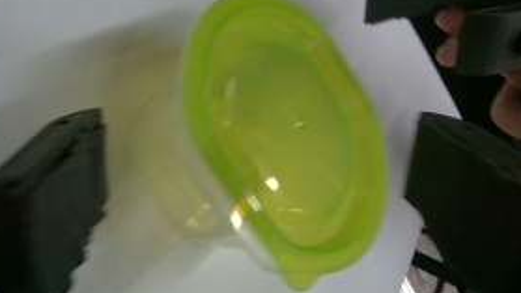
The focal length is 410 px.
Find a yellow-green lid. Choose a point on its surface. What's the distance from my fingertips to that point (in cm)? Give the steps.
Where the fingertips would meet: at (254, 148), depth ≈ 11.4 cm
Yellow-green lid: at (284, 133), depth ≈ 14.2 cm
Ahead = object depth - fingertip depth = 14.2 - 11.4 = 2.8 cm
Right of the fingertips ≈ 1.3 cm
Down from the fingertips ≈ -0.3 cm
Straight-line distance = √(ahead² + right² + down²) = √(2.8² + 1.3² + (-0.3)²) = 3.1 cm
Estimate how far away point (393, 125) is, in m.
0.34
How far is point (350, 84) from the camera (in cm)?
17.8
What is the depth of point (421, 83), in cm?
40.9
